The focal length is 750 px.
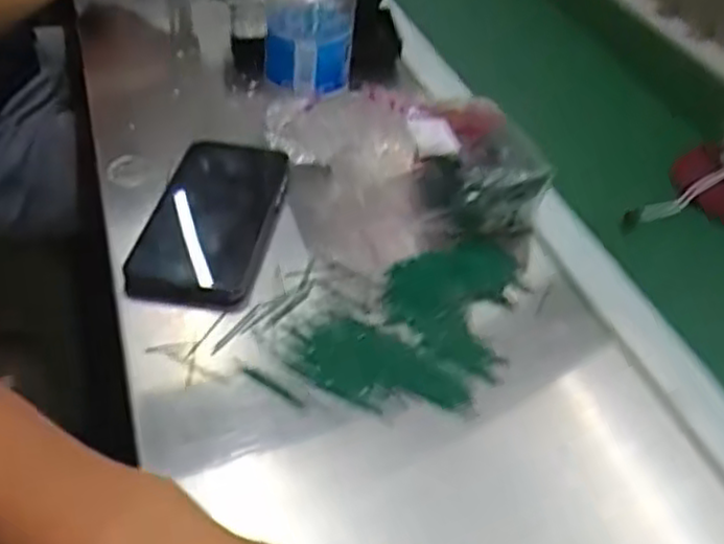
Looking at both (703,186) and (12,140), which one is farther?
(12,140)

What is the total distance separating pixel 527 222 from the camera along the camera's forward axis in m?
0.551

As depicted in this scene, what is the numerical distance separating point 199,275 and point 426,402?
0.532ft

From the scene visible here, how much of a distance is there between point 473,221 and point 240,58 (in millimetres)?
309

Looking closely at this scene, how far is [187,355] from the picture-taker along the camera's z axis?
441mm

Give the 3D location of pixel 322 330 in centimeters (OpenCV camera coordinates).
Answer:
(-2.5, 3.6, 46.8)

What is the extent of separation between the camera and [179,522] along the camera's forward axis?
263mm

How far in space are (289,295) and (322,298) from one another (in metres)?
0.021

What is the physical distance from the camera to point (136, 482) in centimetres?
27.5

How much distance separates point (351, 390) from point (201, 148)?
252mm

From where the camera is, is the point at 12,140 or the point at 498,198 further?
the point at 12,140

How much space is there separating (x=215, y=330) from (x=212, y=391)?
0.044 m

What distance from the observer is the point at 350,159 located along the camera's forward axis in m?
0.603

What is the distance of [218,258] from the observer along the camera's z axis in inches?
19.65

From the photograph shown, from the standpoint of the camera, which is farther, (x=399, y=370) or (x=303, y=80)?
(x=303, y=80)

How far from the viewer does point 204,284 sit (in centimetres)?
47.1

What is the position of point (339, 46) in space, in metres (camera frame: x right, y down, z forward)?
(-0.017, -0.164, 0.547)

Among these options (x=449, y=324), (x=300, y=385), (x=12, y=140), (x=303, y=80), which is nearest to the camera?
(x=300, y=385)

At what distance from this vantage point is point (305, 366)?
44.4cm

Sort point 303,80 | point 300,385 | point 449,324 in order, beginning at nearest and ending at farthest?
1. point 300,385
2. point 449,324
3. point 303,80

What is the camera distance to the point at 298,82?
1.855 ft

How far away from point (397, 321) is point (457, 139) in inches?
5.23

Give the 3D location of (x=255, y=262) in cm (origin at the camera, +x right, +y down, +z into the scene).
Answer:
(-7.1, -0.7, 50.1)
